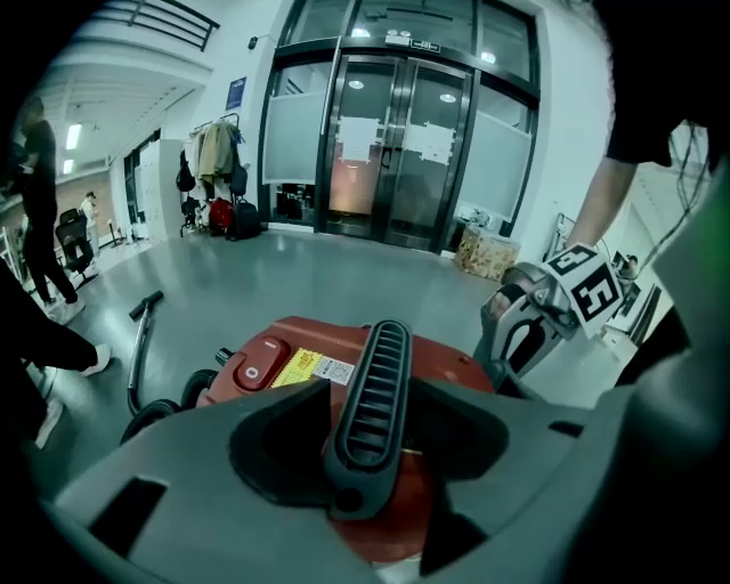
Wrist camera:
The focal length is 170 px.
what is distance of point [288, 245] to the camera ~1.76 metres.
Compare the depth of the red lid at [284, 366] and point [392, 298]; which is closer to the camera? The red lid at [284, 366].
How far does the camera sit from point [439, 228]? ~2.10 metres.
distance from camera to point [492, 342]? ~0.20 metres.
